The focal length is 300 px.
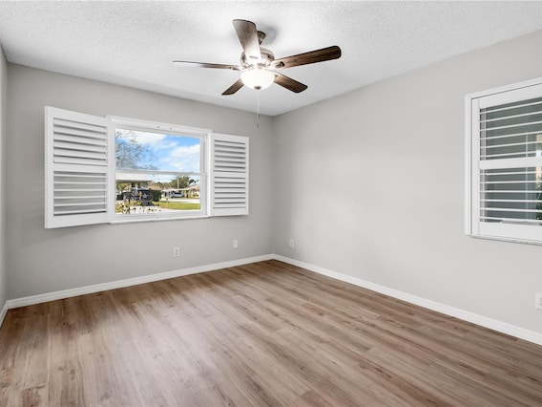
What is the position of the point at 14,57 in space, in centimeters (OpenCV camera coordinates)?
(-249, -141, 278)

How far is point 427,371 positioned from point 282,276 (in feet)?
7.54

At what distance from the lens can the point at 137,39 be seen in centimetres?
251

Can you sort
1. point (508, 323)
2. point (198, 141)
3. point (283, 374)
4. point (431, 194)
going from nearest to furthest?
point (283, 374) → point (508, 323) → point (431, 194) → point (198, 141)

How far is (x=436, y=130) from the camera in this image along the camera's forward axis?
3.05m

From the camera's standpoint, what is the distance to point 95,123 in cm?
320

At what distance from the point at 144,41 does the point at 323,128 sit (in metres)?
2.56

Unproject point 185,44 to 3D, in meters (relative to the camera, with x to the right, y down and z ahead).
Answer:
(-0.76, -1.41, 2.60)

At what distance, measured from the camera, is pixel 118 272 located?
3.60m

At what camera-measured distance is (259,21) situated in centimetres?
226

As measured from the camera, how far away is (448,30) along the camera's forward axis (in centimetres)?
244

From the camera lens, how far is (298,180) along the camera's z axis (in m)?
4.70

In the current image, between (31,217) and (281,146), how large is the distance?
11.5 feet

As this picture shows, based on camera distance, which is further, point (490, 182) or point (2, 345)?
point (490, 182)

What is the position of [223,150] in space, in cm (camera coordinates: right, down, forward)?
(-72, -80, 443)

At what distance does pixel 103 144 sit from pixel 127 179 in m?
0.60

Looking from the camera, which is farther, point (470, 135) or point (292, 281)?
point (292, 281)

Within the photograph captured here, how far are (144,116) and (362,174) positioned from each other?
2.88 meters

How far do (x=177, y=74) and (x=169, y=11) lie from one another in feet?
3.84

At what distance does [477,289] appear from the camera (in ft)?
9.17

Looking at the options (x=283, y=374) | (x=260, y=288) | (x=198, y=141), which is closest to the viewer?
(x=283, y=374)

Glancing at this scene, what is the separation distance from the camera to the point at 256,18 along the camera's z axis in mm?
2222
